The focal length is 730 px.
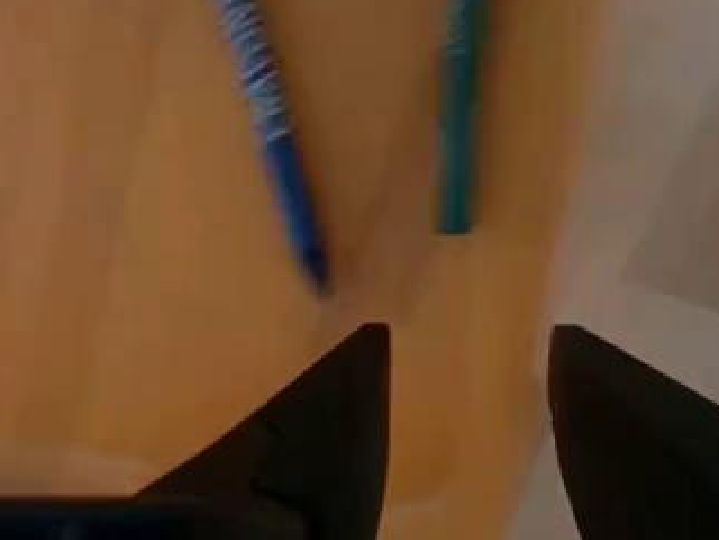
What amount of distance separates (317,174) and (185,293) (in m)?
0.045

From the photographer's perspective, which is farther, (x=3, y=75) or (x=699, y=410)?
(x=3, y=75)

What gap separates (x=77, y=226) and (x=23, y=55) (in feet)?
0.130

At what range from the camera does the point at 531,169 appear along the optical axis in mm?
151

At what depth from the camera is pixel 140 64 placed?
159mm

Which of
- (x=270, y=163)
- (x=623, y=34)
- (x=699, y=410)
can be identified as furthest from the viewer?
(x=270, y=163)

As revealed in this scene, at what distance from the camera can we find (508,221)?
0.510 ft

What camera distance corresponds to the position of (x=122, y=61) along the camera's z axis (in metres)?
0.160

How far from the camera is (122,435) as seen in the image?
7.64 inches

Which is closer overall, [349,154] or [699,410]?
[699,410]

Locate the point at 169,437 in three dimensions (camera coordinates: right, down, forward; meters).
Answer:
(-0.048, 0.043, 0.192)

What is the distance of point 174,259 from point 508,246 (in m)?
0.078

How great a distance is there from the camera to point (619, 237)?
0.500 ft

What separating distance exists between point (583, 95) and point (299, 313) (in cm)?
8.0

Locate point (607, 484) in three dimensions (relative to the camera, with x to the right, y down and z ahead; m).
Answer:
(0.029, 0.025, 0.082)

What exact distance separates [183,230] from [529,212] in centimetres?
7.9

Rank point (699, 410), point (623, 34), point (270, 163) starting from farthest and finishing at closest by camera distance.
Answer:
point (270, 163)
point (623, 34)
point (699, 410)

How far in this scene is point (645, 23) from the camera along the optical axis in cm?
13.7

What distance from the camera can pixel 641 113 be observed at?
14.3 cm

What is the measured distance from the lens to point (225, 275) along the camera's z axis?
0.173 m

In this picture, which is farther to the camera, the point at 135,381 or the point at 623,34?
the point at 135,381

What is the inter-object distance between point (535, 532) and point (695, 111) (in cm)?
10.8

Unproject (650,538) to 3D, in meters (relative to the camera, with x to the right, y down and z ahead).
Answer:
(0.029, 0.027, 0.072)
